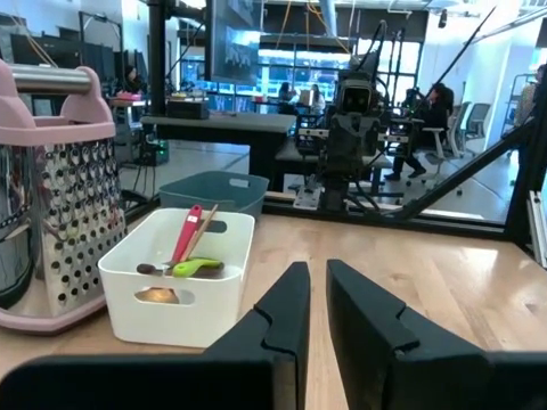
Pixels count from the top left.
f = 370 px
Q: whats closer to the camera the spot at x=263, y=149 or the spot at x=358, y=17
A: Should be the spot at x=263, y=149.
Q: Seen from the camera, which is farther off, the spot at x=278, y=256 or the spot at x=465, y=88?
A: It's the spot at x=465, y=88.
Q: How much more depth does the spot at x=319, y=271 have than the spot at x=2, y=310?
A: My estimate is 7.0 inches.
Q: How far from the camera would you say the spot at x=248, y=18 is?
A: Somewhere near 52.6 inches.
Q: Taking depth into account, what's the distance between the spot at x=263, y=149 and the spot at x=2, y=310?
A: Roughly 33.7 inches in a straight line.
